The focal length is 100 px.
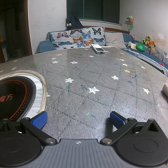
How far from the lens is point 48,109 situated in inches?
6.26

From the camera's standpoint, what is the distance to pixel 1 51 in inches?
64.45

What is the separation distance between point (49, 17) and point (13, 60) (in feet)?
5.604

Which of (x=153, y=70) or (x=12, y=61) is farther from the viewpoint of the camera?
(x=12, y=61)

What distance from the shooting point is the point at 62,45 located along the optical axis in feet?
5.379

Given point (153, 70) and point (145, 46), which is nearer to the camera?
point (153, 70)

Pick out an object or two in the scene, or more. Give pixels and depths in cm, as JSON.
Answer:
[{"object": "white remote control", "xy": [98, 48], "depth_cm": 47.1}, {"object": "black induction hob", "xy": [3, 100], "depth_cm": 17.2}, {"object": "butterfly throw", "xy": [79, 38], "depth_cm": 173.7}]

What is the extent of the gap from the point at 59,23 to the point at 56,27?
10.3cm

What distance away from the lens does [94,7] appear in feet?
7.812

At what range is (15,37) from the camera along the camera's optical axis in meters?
2.525

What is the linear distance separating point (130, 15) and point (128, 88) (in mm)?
3461

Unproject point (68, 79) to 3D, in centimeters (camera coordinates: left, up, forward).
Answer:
(4.0, 1.2, 24.3)

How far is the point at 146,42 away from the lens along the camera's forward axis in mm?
2173

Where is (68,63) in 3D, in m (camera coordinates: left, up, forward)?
(0.054, 0.073, 0.331)

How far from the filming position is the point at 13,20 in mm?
2189

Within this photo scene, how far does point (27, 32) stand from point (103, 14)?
2.491 m

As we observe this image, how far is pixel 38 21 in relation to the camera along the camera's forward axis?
1.474 metres

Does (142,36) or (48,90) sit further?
(142,36)
